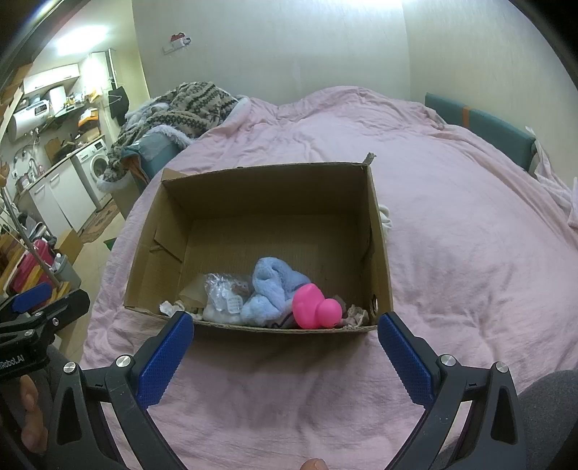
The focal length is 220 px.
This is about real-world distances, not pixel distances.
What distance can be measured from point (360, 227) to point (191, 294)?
24.3cm

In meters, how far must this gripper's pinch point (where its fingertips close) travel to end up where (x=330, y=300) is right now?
0.09

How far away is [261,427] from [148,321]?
22.5 centimetres

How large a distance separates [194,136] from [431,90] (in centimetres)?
160.5

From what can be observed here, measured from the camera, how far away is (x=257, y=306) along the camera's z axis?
0.731 feet

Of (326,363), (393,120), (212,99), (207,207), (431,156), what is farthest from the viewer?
(393,120)

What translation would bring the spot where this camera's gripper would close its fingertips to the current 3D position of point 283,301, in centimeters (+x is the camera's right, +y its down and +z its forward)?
(-0.5, 1.8, 10.8)

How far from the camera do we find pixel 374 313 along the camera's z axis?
22.9 centimetres

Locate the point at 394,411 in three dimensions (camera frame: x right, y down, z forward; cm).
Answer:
(11.0, 16.4, 16.3)

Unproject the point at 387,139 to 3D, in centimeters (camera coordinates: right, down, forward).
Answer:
(42.1, -47.0, 78.4)

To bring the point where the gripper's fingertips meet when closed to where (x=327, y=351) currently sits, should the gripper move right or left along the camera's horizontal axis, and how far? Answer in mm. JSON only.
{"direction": "right", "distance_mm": 45}

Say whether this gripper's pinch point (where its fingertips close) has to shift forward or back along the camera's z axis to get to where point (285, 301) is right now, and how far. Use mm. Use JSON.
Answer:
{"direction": "forward", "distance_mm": 111}

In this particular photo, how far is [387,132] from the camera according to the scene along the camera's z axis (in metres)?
0.88

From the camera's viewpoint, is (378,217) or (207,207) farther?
(207,207)

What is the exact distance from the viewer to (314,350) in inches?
9.40

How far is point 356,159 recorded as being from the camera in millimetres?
613

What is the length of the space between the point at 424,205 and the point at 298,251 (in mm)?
306

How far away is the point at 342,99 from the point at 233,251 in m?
1.38

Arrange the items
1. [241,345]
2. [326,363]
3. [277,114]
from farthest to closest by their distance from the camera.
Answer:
[277,114] → [241,345] → [326,363]

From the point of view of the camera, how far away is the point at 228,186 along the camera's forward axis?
28.6 centimetres

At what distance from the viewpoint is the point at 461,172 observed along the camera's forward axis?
0.51 metres

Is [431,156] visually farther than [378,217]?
Yes

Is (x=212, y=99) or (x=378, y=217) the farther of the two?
(x=212, y=99)

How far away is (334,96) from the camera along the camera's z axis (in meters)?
1.18

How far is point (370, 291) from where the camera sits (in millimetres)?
241

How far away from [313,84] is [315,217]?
1549 mm

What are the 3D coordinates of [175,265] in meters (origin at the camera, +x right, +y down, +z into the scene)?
(-0.172, 0.023, 0.313)
